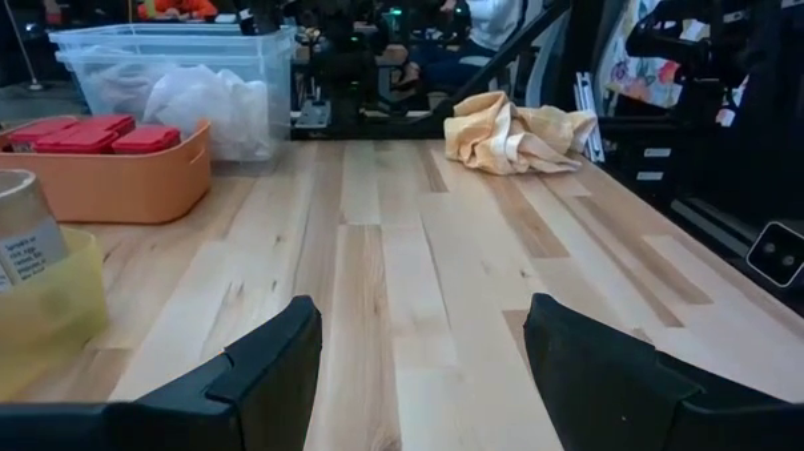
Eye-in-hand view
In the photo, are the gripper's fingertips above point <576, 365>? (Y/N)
Y.
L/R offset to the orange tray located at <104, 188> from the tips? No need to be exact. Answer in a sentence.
I need to move sideways to line up with the orange tray located at <104, 188>, and the move is 0.28 m to the left.
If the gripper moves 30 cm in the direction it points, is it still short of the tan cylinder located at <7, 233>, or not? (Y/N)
N
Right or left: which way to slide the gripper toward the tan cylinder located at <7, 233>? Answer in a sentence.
With respect to the fingers, the tan cylinder located at <7, 233> is located on the left.
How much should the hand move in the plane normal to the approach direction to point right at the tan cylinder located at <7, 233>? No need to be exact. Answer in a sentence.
To line the gripper up with the tan cylinder located at <7, 233> in its own frame, it should move 0.23 m to the left and 0.02 m down.
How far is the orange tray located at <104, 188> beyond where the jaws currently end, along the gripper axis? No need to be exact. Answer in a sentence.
Along the gripper's pointing direction, the orange tray located at <104, 188> lies ahead of the fingertips by 0.32 m.
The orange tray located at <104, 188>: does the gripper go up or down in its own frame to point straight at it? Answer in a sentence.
In gripper coordinates, the vertical direction toward the orange tray located at <104, 188> is down.
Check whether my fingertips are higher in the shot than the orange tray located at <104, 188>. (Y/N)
N.
